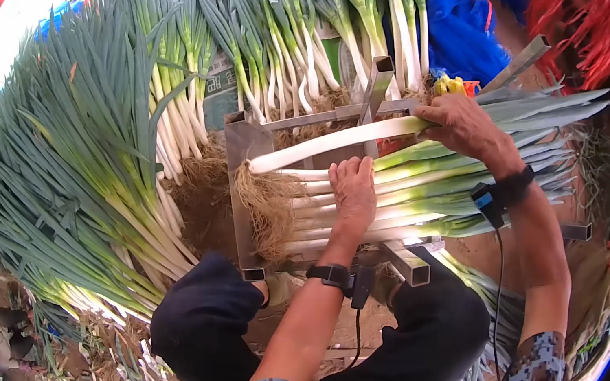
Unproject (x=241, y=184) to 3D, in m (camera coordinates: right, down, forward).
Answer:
(-0.109, -0.010, 0.423)

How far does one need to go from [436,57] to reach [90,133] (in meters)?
1.082

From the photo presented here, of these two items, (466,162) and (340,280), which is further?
(466,162)

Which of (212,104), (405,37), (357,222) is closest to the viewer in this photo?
(357,222)

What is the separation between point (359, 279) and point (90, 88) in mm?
813

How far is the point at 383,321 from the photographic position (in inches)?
26.51

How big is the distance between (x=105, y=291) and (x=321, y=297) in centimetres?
69.3

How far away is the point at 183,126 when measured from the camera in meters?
0.692

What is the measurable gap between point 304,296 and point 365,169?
0.841ft

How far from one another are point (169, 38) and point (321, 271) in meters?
0.853

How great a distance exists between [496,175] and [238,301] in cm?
45.1

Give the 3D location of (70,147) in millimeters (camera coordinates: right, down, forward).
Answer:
(-631, -110, 447)

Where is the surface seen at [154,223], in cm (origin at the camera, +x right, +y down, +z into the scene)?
(-43.8, 10.4, 63.4)

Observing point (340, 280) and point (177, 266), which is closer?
point (340, 280)

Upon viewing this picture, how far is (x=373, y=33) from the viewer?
0.632 m

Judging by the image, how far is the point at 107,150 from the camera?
20.70 inches

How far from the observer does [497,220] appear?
28.1 cm

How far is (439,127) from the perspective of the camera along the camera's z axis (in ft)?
1.098

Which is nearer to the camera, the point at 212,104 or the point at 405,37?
the point at 405,37

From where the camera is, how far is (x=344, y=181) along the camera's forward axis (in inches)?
18.61

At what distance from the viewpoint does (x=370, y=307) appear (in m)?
0.676

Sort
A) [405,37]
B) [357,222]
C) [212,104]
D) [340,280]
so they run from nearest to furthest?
[340,280] < [357,222] < [405,37] < [212,104]

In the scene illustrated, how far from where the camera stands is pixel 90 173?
1.620ft
